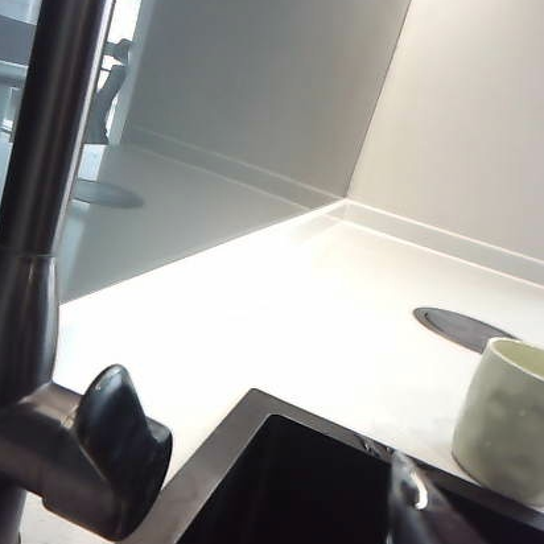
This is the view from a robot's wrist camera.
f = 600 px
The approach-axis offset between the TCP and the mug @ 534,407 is 246 mm.
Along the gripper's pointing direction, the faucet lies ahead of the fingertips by 50 mm.
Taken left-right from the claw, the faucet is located 32 mm left.
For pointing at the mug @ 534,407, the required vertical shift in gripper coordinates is down.
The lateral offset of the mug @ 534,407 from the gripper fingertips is 212 mm right.
